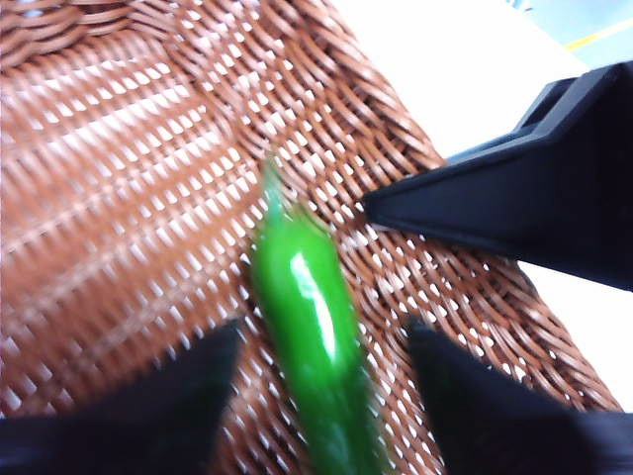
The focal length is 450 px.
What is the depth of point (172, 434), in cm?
8.4
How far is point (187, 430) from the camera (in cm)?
9.1
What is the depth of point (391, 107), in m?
0.170
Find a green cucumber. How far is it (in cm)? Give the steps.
Location: (308, 318)
Edge pixels: (268, 331), (353, 304)
Size in pixels = √((353 − 268)² + (331 − 304)²) = 89 px
Physical size ≈ 2.9 cm
Depth = focal length × physical size ÷ size in pixels = 450 × 2.9 ÷ 89 = 14.7 cm
